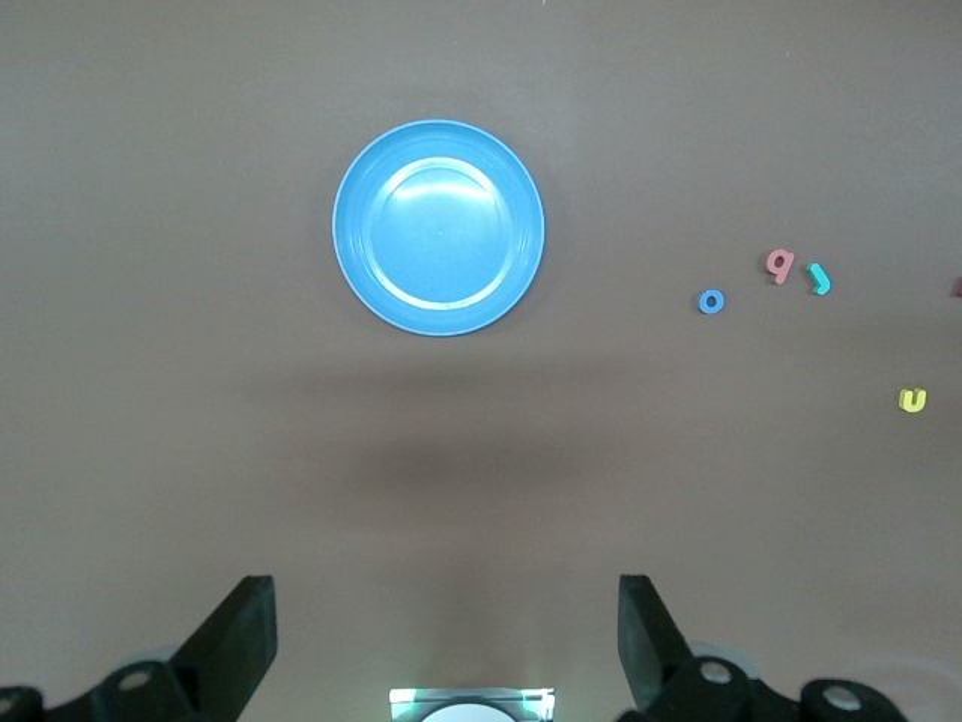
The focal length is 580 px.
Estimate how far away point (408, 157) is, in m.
0.542
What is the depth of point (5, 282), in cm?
56.4
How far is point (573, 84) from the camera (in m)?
0.541
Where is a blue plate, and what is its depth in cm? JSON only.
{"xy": [439, 217], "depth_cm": 55.8}
